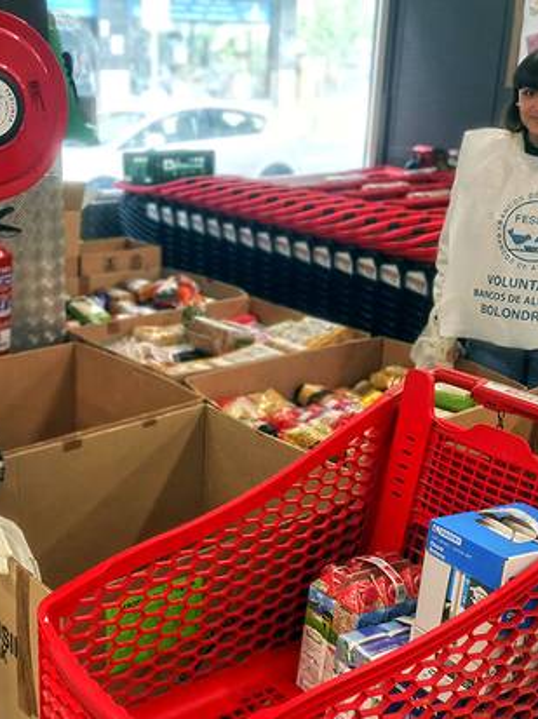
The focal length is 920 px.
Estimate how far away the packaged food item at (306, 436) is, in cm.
231.8
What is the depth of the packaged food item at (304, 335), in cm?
285.0
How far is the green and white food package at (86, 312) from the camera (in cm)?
302.9
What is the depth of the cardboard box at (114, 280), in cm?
345.2
